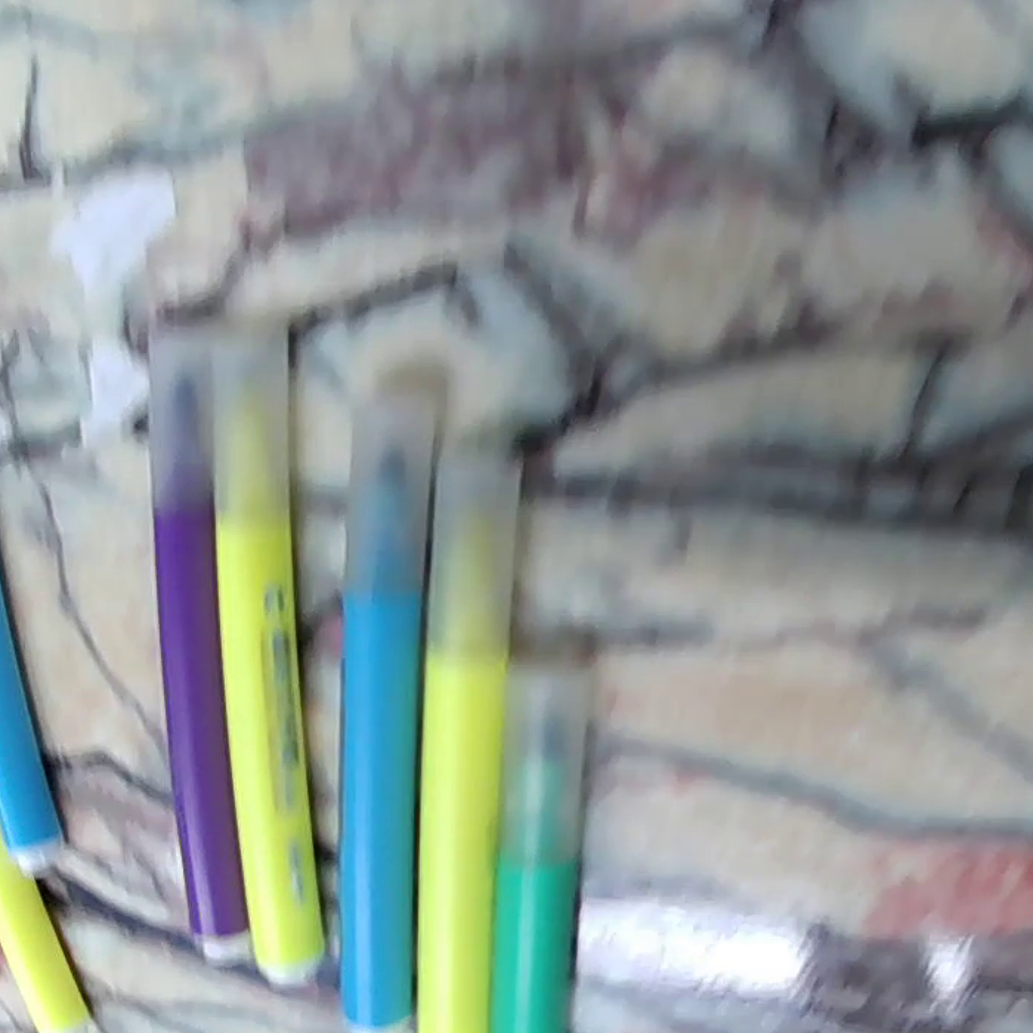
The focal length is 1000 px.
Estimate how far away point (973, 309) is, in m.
0.166
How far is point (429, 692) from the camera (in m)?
0.183
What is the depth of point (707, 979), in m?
0.188
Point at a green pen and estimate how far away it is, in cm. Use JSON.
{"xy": [532, 962], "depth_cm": 18.6}
